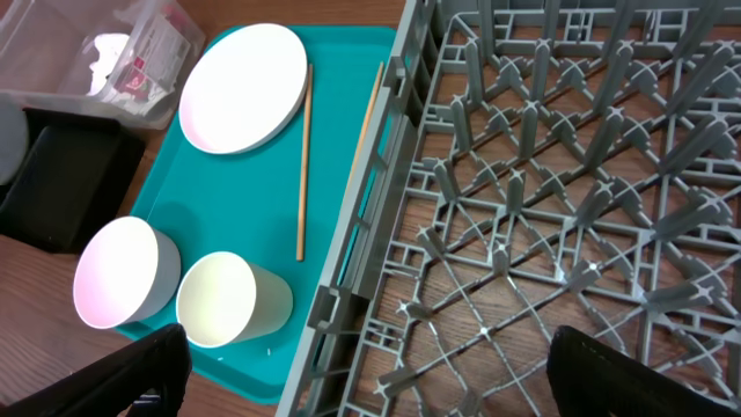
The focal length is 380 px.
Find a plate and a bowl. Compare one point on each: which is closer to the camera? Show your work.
Plate: at (240, 88), depth: about 49.1 cm
Bowl: at (122, 278), depth: about 43.4 cm
Depths: 43.4 < 49.1
Closer: bowl
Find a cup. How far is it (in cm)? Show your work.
Location: (232, 301)
Opposite edges: (176, 309), (286, 283)
Span in pixels = sqrt((286 - 176)^2 + (309 - 283)^2) = 113 px
True span: about 9.6 cm
Distance = focal length * true span / span in pixels = 380 * 9.6 / 113 = 32.3 cm
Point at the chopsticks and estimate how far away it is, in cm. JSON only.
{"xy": [303, 162], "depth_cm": 41.5}
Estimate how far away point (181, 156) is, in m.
0.49
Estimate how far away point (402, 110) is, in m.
0.33
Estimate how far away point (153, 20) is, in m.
0.46
